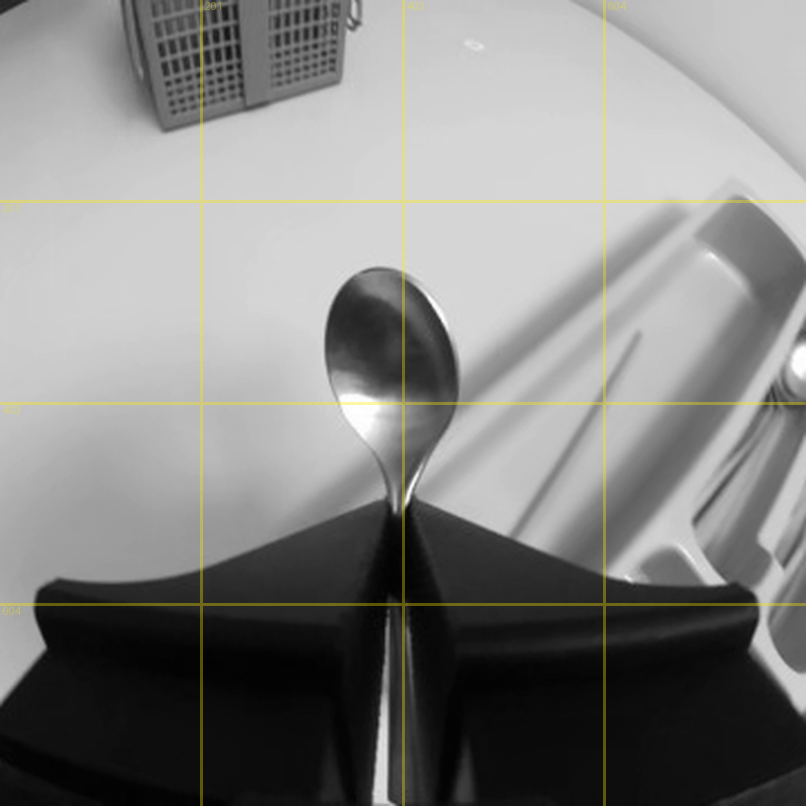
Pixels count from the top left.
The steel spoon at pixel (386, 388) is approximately 1.0 inches in width.
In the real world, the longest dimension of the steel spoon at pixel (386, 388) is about 1.5 inches.
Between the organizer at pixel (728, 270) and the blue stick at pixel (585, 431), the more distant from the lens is the organizer.
